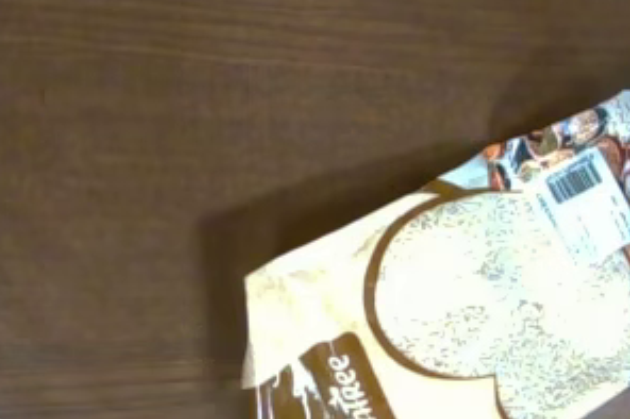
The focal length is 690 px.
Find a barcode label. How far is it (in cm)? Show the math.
Location: (575, 179)
Edges: (551, 192), (596, 169)
Span in pixels = √((596 − 551)² + (192 − 169)²) = 51 px
Actual span ≈ 2.4 cm
Depth = focal length × actual span ÷ span in pixels = 690 × 2.4 ÷ 51 = 32.5 cm
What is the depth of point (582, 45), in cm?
34.6
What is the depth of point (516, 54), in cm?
34.1
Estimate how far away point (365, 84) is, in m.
0.330
